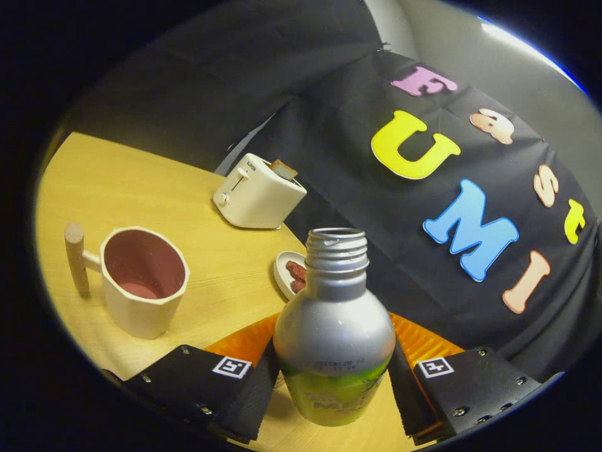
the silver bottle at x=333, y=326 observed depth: 7.9 cm
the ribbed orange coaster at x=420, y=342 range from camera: 8.0 cm
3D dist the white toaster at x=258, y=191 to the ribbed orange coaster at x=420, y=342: 41.9 cm
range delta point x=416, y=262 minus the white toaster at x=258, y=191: 15.6 cm
